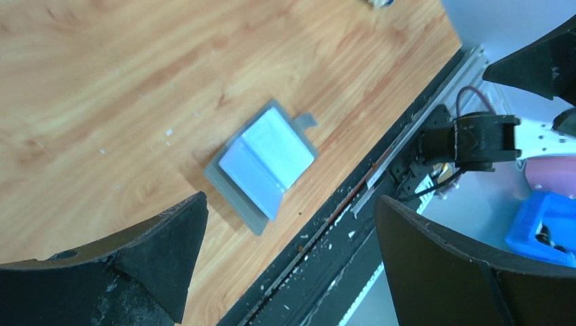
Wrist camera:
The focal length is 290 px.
| camera depth of pixel (x=442, y=26) | 59.4 centimeters. |
| closer to camera (pixel (x=389, y=303) vs pixel (x=146, y=208)) | Pixel (x=146, y=208). |
| spatial distance pixel (x=192, y=138) to pixel (x=442, y=26) | 55.2 centimeters. |
| pixel (x=360, y=31) z distance from camera | 48.7 centimeters. |
| camera range to pixel (x=105, y=69) | 31.1 centimeters. |
| pixel (x=192, y=138) camera distance | 35.2 centimeters. |
| estimated 3D distance, pixel (x=146, y=208) to pixel (x=360, y=31) | 41.8 centimeters. |
| viewer distance to pixel (x=352, y=256) | 45.9 centimeters. |
